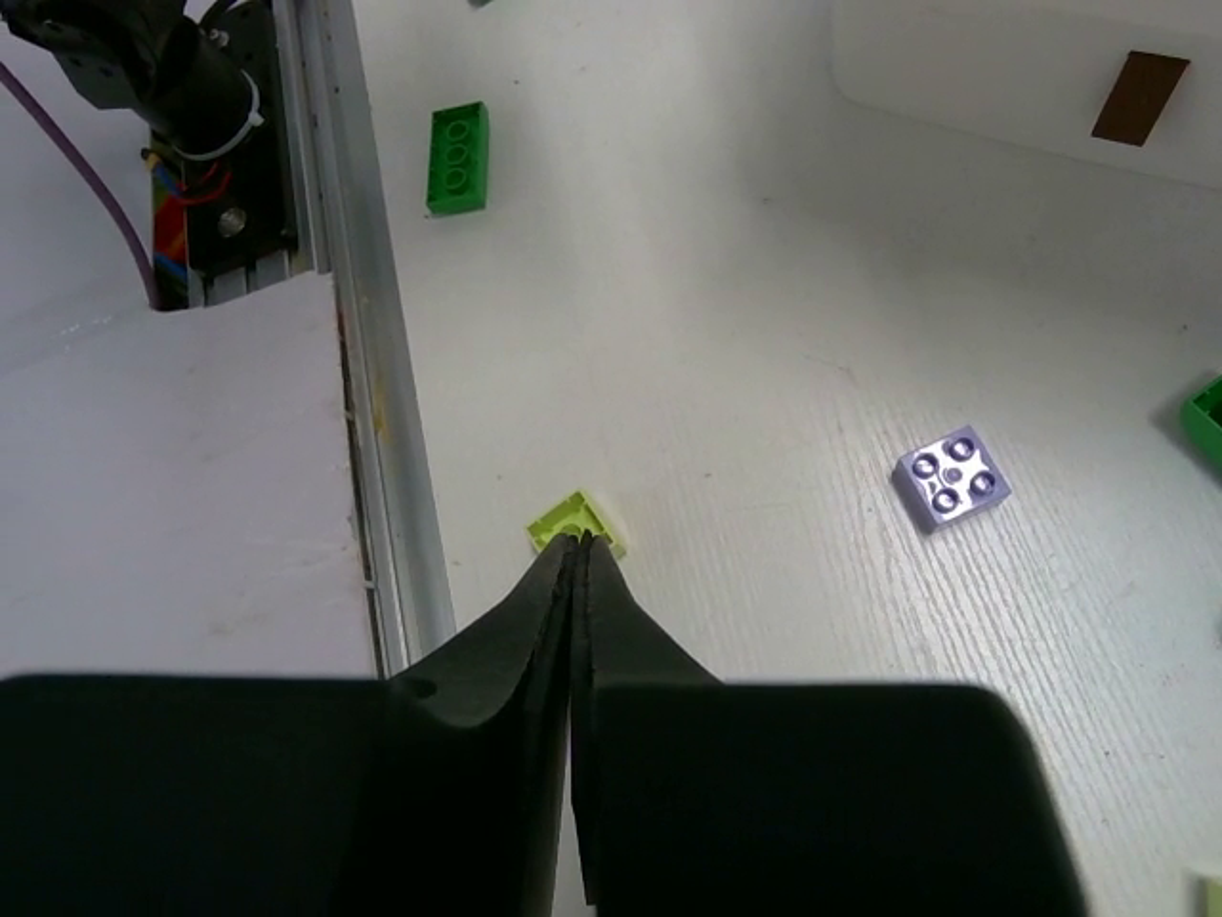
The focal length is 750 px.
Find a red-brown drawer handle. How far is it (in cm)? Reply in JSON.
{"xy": [1138, 96], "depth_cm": 28.5}
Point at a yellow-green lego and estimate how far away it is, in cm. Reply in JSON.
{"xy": [568, 514], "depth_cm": 33.8}
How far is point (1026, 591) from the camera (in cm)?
29.7
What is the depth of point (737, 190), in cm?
38.0
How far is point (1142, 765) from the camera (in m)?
0.272
